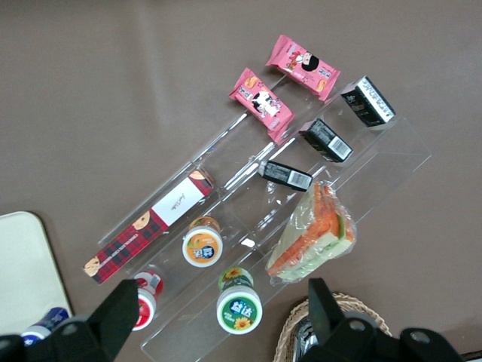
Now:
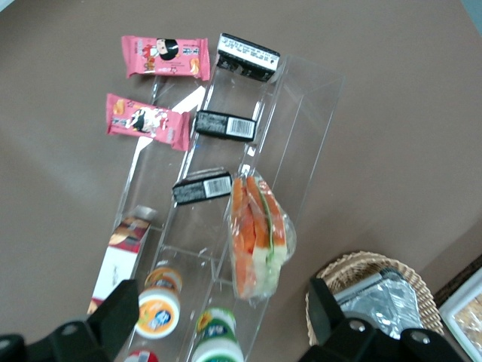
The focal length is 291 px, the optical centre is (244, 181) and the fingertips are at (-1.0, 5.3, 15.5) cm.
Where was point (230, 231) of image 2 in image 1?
[300, 215]
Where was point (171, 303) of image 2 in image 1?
[219, 245]
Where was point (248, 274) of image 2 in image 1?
[298, 253]
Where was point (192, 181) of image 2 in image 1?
[284, 165]
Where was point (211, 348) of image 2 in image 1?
[244, 290]
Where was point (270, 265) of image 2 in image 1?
[320, 255]
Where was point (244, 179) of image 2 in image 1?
[321, 186]
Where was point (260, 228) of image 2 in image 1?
[335, 222]
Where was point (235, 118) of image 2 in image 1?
[339, 138]
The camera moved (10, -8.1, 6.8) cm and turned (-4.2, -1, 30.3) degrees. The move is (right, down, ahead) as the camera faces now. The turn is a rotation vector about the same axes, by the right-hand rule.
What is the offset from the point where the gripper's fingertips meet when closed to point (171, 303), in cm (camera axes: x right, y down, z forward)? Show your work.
Same point in image 1: (219, 245)
Lens distortion: small
Corrected for the turn = (219, 245) rotated by (4.2, 1, -30.3) degrees = (254, 226)
Disparity in x = 254 − 171 = 83 px
Pixels from centre = 254 − 244 = 10 px
Depth = (focal length × move right − pixels from centre × move ahead) ÷ disparity = (291 × 10 − 10 × 6.8) ÷ 83 = (2910 − 68) ÷ 83 = 2842 ÷ 83 = 34.2 cm
Right of the camera ≈ -8.6 cm
Down from the camera ≈ 14.5 cm
Offset = (right, down, depth) − fingertips = (-8.6, 14.5, 34.2) − (-1.0, 5.3, 15.5) = (-7.6, 9.2, 18.7) cm
If I closed now, would that point be between the fingertips? no
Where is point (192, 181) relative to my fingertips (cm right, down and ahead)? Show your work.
Same point in image 1: (284, 165)
Lens distortion: small
Corrected for the turn = (284, 165) rotated by (4.2, 1, -30.3) degrees = (270, 125)
Disparity in x = 270 − 192 = 78 px
Pixels from centre = 270 − 244 = 26 px
Depth = (focal length × move right − pixels from centre × move ahead) ÷ disparity = (291 × 10 − 26 × 6.8) ÷ 78 = (2910 − 176.8) ÷ 78 = 2733.2 ÷ 78 = 35.0 cm
Right of the camera = (x − centre x) × depth ÷ focal length = (192 − 244) × 35.0 ÷ 291 = -6.3 cm
Down from the camera = (y − centre y) × depth ÷ focal length = (181 − 181) × 35.0 ÷ 291 = 0.0 cm
Offset = (right, down, depth) − fingertips = (-6.3, 0.0, 35.0) − (-1.0, 5.3, 15.5) = (-5.3, -5.3, 19.5) cm
If I closed now, would that point be between the fingertips? no
